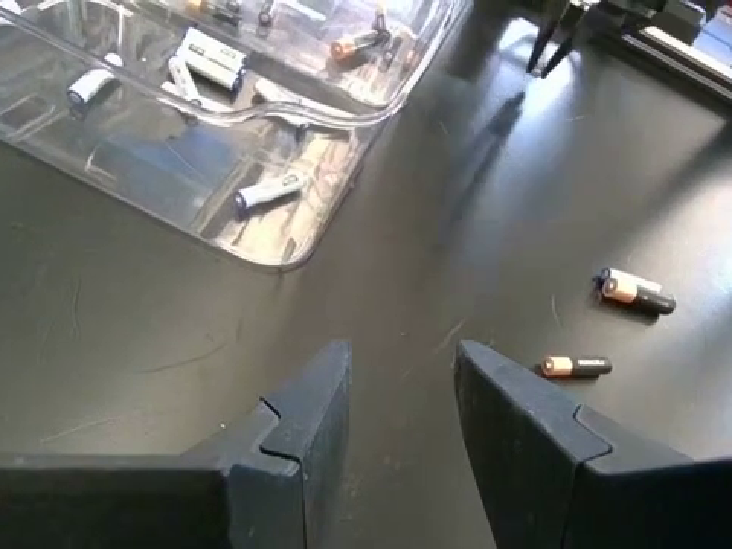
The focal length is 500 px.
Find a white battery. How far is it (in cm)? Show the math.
Pixel: (227, 78)
Edge pixels: (181, 50), (241, 82)
Apparent size = sqrt((241 - 181)^2 + (82 - 50)^2) = 68 px
True size: about 4.4 cm
Depth = focal length * true size / apparent size = 500 * 4.4 / 68 = 32.4 cm
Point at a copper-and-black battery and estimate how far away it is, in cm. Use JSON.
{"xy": [560, 366], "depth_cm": 26.5}
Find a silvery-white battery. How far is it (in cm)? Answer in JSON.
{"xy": [255, 195], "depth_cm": 27.0}
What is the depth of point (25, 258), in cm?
21.4
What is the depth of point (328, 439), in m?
0.08
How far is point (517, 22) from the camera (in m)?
0.55
